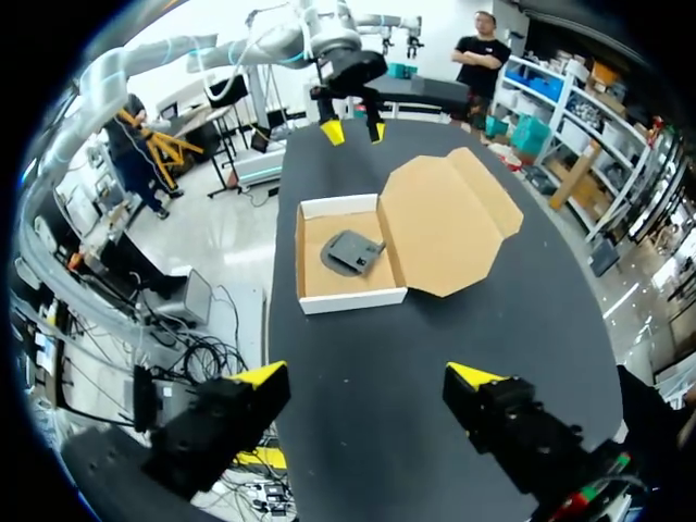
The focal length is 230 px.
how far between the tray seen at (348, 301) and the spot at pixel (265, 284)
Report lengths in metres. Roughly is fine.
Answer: 1.06
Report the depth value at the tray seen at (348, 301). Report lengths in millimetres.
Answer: 304
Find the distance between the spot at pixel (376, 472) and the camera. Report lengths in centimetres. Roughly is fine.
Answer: 21
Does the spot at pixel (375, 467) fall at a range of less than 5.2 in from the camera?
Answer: No
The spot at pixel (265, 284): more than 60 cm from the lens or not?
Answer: Yes
